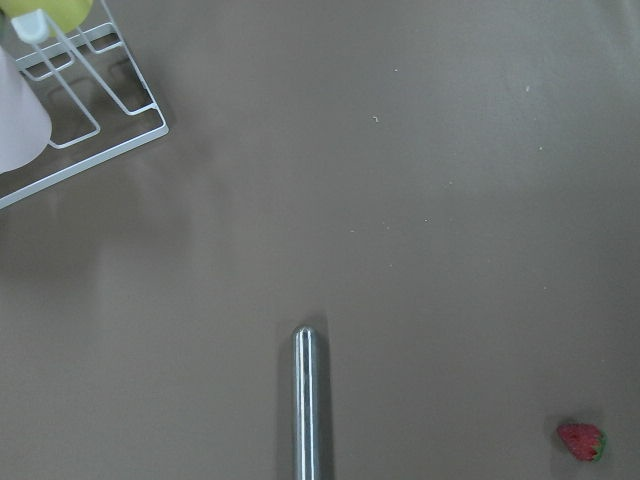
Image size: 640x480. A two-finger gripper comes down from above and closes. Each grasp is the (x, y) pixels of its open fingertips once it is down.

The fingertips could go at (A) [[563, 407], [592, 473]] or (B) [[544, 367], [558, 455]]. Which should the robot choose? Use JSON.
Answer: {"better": "A", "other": "slips"}

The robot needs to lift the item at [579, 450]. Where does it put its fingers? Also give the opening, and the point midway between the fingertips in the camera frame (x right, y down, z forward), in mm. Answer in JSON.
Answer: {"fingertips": [[574, 471], [581, 410]], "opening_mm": 52, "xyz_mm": [230, 176, 413]}

